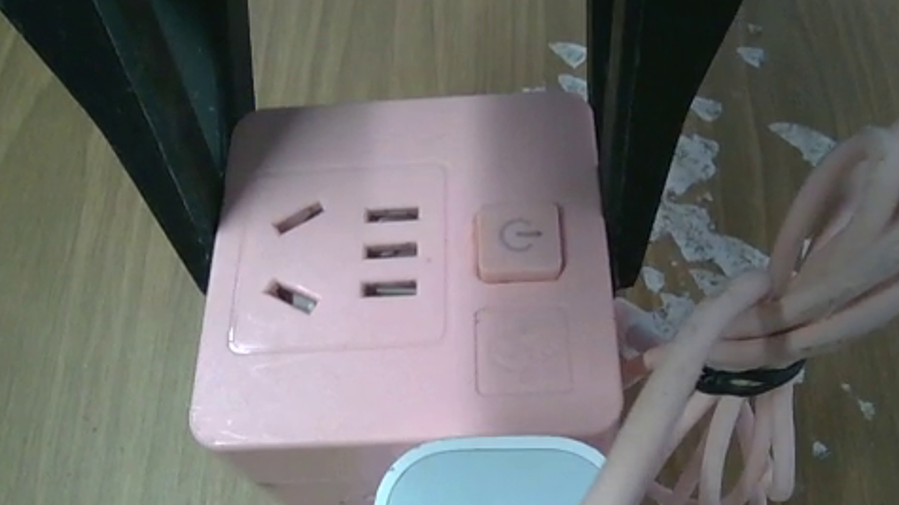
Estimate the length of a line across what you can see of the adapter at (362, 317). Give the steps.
True size ≈ 5.8 cm
Edges: (204, 328), (611, 300)
Apparent size = sqrt((611 - 204)^2 + (328 - 300)^2) = 408 px
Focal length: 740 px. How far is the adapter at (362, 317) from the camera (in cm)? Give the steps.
Distance = focal length * true size / apparent size = 740 * 5.8 / 408 = 10.5 cm
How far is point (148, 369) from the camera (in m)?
0.20
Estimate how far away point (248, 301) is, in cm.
10.6
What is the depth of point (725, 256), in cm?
21.1
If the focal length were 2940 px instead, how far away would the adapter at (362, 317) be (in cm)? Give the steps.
Distance = focal length * true size / apparent size = 2940 * 5.8 / 408 = 41.8 cm
